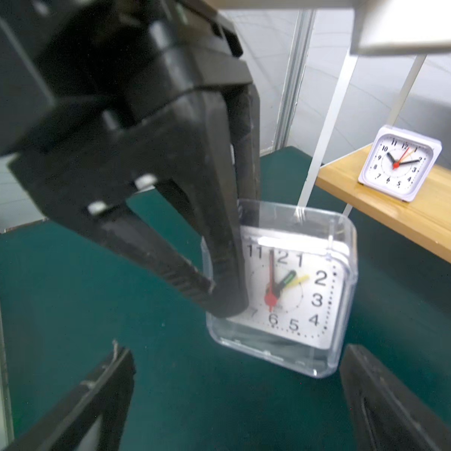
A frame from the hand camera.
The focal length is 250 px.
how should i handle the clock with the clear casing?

grip the sides gently, don't squeeze hard

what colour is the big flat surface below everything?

it's dark green.

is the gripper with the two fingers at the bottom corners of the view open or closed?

it's open, with its fingers spread well apart.

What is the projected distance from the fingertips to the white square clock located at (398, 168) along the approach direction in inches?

8.0

